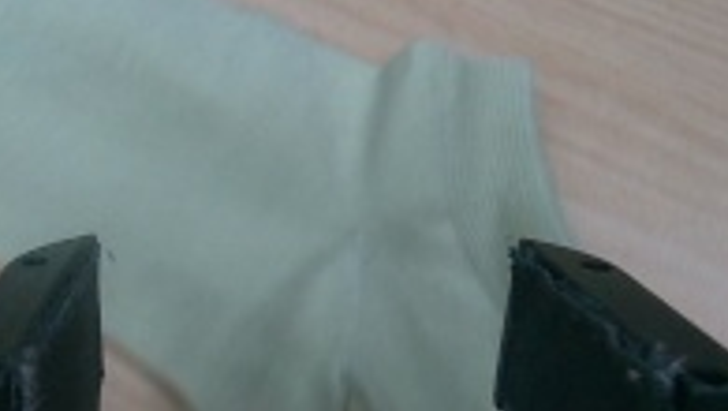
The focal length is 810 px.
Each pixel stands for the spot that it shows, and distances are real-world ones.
> How far is it from the spot at pixel 722,207 over to the spot at pixel 319,229? Tell me briefly.
79 millimetres
> How far is it from the spot at pixel 610,255 over to the spot at pixel 453,117? Tell me briefly.
41 millimetres
> How far is it from the spot at pixel 599,91 over to the spot at pixel 614,401? Tell me briefly.
113 millimetres
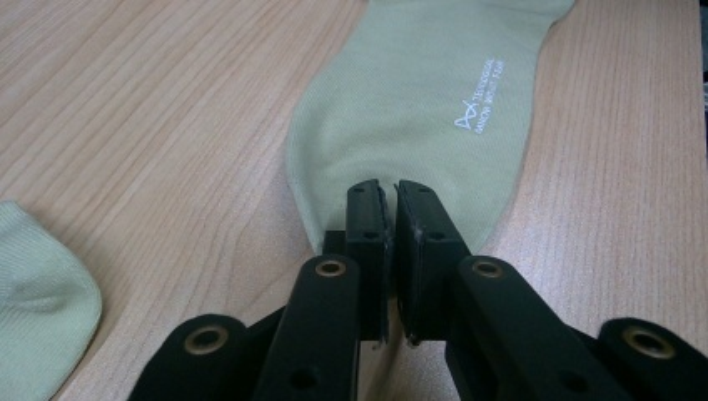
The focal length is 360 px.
> How far is it from the spot at pixel 157,239 over to the spot at pixel 625,62? Tell me briefly.
191 millimetres
> How far is it from the spot at pixel 647,187 over to the spot at pixel 371,293? Tell me briefly.
108 millimetres
> How far is it from the spot at pixel 581,72 over to the spot at pixel 221,248? Tell me briefly.
154 millimetres
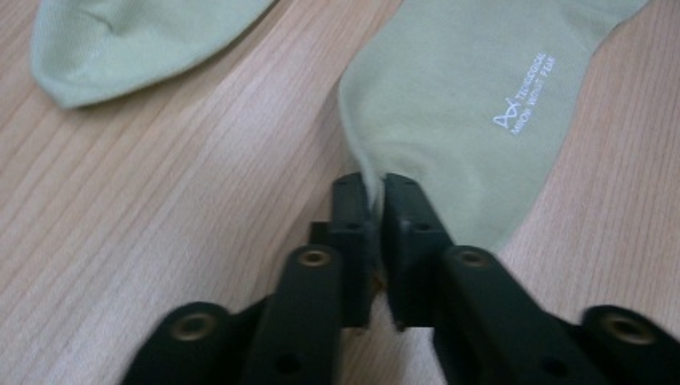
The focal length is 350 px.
> How far is it from the spot at pixel 45,339 over to the spot at pixel 286,151? Tell me briefly.
88 millimetres
> How far is it from the spot at pixel 472,220 over to the spot at pixel 639,273? Tell me briefly.
65 millimetres
> How far is it from the spot at pixel 403,345 over to the spot at pixel 467,270? Tell me briefly.
47 millimetres
